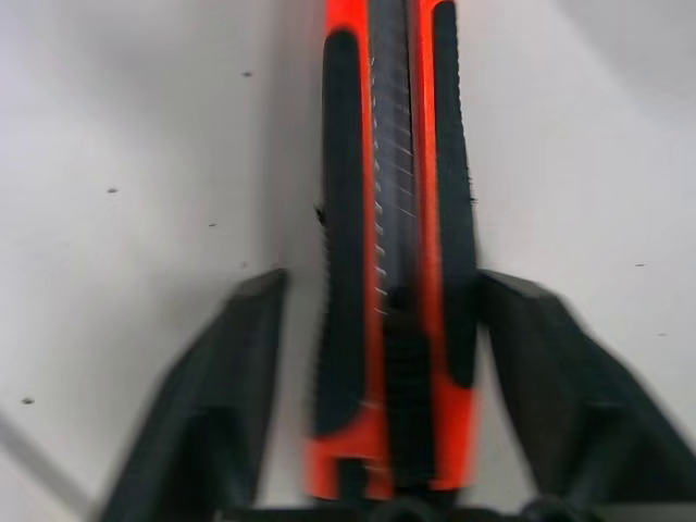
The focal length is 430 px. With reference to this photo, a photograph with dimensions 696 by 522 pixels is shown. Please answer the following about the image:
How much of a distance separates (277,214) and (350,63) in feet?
0.120

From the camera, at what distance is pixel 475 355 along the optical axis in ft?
0.294

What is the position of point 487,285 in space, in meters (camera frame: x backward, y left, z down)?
(-0.093, -0.030, 0.005)

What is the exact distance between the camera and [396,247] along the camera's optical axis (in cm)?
9.3

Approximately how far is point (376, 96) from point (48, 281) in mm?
86

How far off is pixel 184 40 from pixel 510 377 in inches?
4.03

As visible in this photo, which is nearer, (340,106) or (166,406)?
(166,406)

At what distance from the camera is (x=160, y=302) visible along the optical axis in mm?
100

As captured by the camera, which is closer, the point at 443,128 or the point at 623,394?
the point at 623,394

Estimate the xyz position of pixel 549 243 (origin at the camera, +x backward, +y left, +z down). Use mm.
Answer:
(-104, -49, -5)

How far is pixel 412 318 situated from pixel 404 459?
1.16 inches

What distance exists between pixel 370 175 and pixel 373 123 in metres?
0.012

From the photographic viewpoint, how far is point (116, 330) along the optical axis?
9.9cm

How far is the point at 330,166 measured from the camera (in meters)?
0.092

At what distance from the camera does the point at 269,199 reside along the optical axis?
100mm

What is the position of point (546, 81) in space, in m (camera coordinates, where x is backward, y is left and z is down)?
(-0.103, -0.048, -0.044)

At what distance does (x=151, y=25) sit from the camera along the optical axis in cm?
9.7

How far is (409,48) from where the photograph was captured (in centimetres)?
9.2

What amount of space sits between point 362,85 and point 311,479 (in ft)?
0.274

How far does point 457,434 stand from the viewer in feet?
0.290
